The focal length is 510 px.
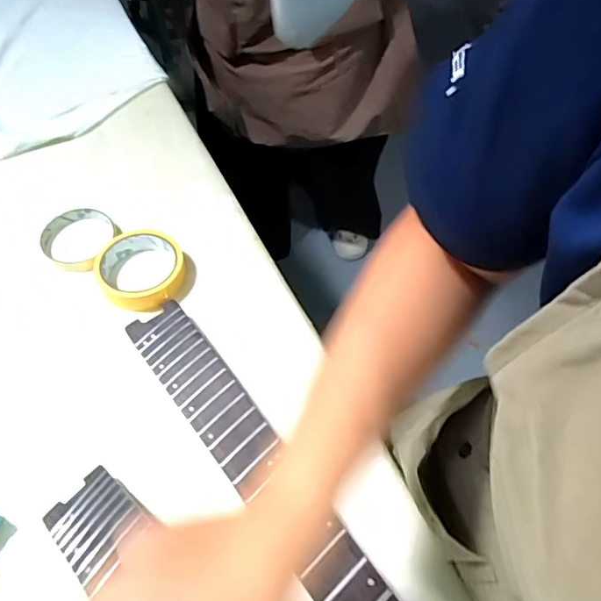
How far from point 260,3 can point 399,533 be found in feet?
2.71

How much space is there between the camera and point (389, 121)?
41.49 inches

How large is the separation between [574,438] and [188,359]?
353 mm

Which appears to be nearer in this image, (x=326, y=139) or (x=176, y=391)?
(x=176, y=391)

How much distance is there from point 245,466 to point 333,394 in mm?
152

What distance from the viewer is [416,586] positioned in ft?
1.33

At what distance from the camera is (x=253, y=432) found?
42.7 centimetres

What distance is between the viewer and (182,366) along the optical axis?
0.46 metres

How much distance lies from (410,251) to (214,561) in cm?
20.0

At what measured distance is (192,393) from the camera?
447 millimetres

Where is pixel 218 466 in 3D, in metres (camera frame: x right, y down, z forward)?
(-0.067, 0.134, 0.412)

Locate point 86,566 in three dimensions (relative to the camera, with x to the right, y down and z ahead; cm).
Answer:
(-14.2, 17.6, 33.8)

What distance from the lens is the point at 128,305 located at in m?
0.51

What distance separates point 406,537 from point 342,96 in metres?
0.82

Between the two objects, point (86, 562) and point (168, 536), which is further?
point (86, 562)

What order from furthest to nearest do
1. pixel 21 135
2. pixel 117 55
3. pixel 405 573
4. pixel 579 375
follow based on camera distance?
pixel 117 55 → pixel 21 135 → pixel 405 573 → pixel 579 375

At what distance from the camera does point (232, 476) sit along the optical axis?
1.334ft

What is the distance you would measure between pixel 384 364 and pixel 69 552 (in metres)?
0.26

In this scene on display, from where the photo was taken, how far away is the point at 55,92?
0.71m

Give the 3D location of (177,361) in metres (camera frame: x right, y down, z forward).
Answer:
(-0.112, 0.056, 0.463)

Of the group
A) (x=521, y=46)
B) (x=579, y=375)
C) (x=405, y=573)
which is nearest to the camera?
(x=579, y=375)

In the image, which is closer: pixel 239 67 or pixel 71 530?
pixel 71 530

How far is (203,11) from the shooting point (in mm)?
925
